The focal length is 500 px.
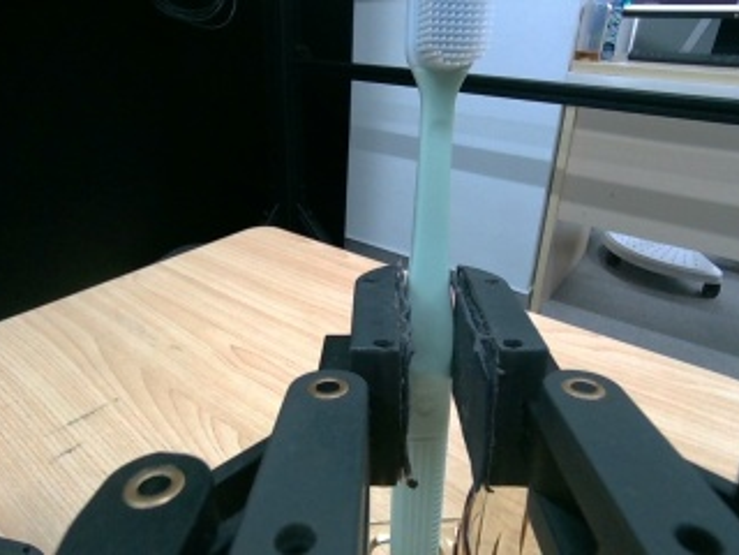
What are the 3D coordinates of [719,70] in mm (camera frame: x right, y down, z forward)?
(870, -514, 1212)

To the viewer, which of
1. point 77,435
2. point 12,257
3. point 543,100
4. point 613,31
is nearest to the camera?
point 77,435

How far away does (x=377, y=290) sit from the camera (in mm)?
97

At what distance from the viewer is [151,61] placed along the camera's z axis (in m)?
1.330

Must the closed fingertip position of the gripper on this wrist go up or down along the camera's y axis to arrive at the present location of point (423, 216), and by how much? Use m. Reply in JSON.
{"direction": "up", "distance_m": 0.019}

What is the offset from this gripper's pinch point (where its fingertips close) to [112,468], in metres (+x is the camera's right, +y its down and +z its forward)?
(-0.146, 0.092, 0.151)

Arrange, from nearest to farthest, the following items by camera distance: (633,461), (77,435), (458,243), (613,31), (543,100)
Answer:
1. (633,461)
2. (77,435)
3. (543,100)
4. (613,31)
5. (458,243)

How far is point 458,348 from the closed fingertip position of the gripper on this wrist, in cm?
1.8

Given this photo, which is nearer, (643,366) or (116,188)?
(643,366)

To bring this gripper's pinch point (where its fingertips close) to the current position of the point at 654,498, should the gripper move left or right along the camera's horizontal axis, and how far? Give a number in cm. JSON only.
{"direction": "right", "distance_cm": 1.7}

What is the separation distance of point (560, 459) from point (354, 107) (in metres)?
1.738

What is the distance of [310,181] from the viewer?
165.5cm

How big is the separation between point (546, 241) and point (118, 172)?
1.227m

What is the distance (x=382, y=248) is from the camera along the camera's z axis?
1.834 meters

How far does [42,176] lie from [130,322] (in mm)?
1056

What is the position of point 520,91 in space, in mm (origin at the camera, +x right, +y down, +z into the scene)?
(329, -404, 1078)

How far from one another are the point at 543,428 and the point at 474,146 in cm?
152.3

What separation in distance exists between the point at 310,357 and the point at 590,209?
4.168 ft

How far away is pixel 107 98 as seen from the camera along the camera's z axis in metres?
1.277

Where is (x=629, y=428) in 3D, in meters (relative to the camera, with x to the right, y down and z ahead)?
(0.032, 0.019, 0.061)

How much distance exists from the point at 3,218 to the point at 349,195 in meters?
1.028

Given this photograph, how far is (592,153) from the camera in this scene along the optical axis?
1.348 meters

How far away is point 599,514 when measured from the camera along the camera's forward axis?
0.054 metres

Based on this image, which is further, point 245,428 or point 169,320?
point 169,320

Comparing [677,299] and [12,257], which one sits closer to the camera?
[12,257]

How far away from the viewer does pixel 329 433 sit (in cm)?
6.2

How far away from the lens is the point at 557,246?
63.20 inches
